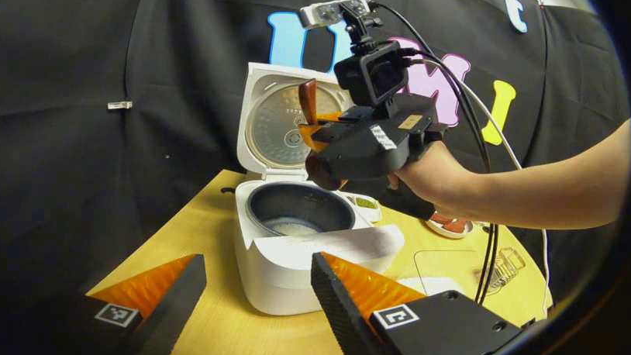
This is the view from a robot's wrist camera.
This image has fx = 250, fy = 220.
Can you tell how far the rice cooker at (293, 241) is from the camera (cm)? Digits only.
30.7
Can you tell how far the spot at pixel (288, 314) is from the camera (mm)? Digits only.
346
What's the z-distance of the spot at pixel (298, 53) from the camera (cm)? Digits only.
71.7
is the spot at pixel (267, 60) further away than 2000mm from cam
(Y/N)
N
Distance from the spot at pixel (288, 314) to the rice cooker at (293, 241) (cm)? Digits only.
16.5
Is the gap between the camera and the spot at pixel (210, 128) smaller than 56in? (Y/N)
Y
